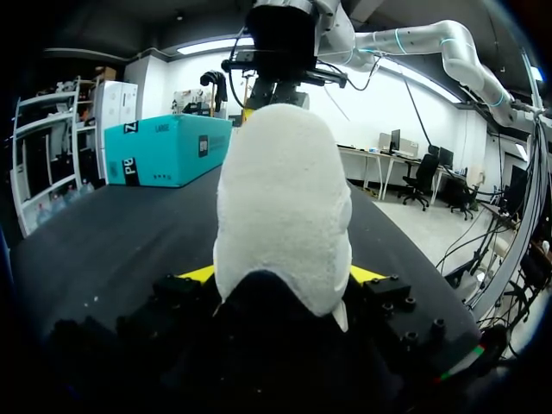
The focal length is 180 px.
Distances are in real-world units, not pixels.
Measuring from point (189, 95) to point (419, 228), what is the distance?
4299 millimetres

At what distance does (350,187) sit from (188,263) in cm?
40.5

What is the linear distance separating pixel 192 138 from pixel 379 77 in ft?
11.750

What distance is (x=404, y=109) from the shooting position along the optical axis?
101.46 inches

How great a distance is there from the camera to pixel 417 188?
2265 millimetres

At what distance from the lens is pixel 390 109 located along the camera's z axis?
102.85 inches

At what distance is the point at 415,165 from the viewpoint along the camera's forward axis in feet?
8.228

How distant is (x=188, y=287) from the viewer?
0.066 metres

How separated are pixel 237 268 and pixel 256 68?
0.663 feet

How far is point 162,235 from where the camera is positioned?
18.7cm

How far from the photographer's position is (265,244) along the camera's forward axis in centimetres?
6.3

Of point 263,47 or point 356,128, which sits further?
point 356,128

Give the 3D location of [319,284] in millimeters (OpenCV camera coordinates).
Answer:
(15, 31, 64)

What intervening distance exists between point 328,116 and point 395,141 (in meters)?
1.244

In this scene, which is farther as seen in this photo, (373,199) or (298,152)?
(373,199)

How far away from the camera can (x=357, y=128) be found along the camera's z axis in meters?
2.817

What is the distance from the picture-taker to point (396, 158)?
251.8cm

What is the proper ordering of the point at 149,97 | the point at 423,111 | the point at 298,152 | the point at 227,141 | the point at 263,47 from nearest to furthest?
1. the point at 298,152
2. the point at 263,47
3. the point at 227,141
4. the point at 149,97
5. the point at 423,111

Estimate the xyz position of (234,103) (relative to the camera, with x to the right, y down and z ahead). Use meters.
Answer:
(-0.750, -1.610, 2.583)

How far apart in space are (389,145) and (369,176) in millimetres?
741

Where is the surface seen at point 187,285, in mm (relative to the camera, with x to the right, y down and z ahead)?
(-41, 37, 68)

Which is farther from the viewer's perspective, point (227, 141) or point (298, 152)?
point (227, 141)

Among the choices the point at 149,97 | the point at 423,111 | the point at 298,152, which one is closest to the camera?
the point at 298,152
